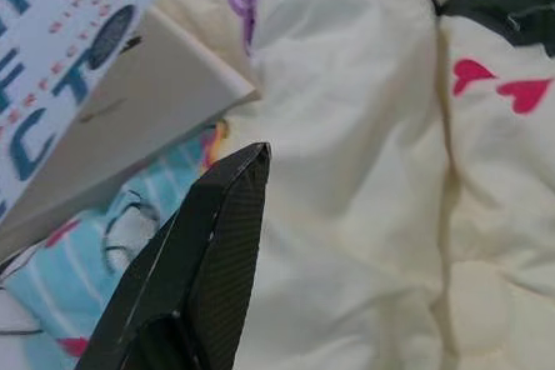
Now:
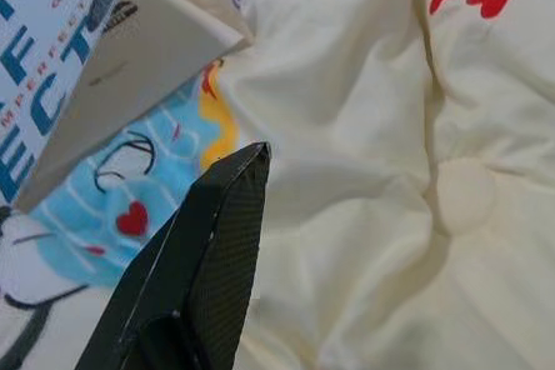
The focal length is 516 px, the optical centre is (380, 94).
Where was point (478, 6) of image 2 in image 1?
[509, 98]
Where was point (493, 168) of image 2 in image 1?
[513, 283]
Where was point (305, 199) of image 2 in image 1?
[307, 304]
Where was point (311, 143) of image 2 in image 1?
[318, 234]
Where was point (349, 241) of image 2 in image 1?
[354, 366]
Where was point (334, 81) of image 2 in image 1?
[348, 163]
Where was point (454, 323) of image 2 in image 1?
out of view
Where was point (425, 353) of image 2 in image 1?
out of view
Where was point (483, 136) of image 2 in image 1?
[503, 244]
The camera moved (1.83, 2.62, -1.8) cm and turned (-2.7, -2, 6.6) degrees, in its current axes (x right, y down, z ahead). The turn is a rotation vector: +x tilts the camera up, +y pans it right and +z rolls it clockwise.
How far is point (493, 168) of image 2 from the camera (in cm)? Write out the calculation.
Match in image 1: (513, 283)
Lens distortion: small
Corrected for the turn = (513, 283) rotated by (2.7, 2, -6.6) degrees = (550, 240)
Disparity in y = 240 - 168 = 72 px
Pixels from centre = 240 - 94 = 146 px
Depth = (focal length * move down - pixels from centre * move ahead) / disparity = (516 * 2.62 - 146 * (-1.8)) / 72 = (1351.92 - (-262.8)) / 72 = 1614.72 / 72 = 22.4 cm
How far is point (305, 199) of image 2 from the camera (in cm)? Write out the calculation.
Match in image 1: (307, 304)
Lens distortion: small
Corrected for the turn = (307, 304) rotated by (2.7, 2, -6.6) degrees = (349, 281)
Disparity in y = 281 - 199 = 82 px
Pixels from centre = 281 - 94 = 187 px
Depth = (focal length * move down - pixels from centre * move ahead) / disparity = (516 * 2.62 - 187 * (-1.8)) / 82 = (1351.92 - (-336.6)) / 82 = 1688.52 / 82 = 20.6 cm
